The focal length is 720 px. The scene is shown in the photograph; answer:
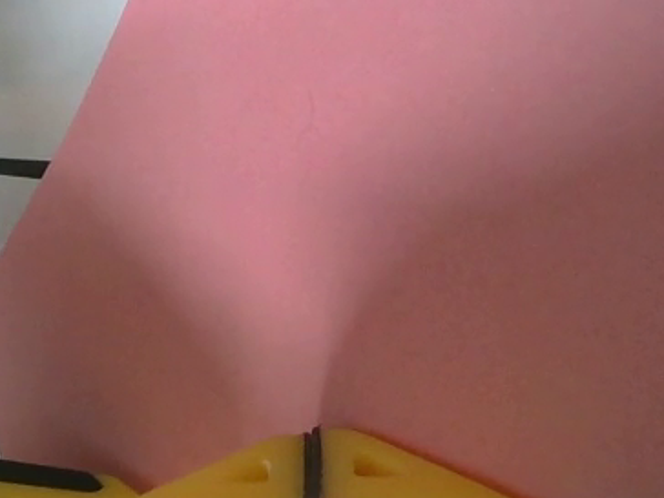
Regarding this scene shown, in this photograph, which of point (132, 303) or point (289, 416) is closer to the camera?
point (289, 416)

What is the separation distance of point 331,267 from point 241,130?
2.2 cm

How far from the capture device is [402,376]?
84mm

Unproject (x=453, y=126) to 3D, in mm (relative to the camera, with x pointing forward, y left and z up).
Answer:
(72, -12, 12)

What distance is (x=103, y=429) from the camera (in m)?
0.144

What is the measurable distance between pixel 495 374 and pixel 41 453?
0.434 feet

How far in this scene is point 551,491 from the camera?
7.3 cm

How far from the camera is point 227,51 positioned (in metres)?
0.094

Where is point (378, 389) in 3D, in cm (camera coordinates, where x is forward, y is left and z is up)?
(8.8, -0.5, -1.7)

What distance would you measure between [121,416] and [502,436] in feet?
0.280

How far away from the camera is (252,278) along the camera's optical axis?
0.100m

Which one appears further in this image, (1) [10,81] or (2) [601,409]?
(1) [10,81]

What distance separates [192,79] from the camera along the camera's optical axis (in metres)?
0.100

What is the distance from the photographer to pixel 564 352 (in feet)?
0.226

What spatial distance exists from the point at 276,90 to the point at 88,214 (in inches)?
2.28

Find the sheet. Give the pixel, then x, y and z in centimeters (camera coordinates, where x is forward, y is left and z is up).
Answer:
(537,128), at (6.6, -1.9, 1.1)

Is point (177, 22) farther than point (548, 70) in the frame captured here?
Yes

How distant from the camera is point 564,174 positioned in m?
0.065
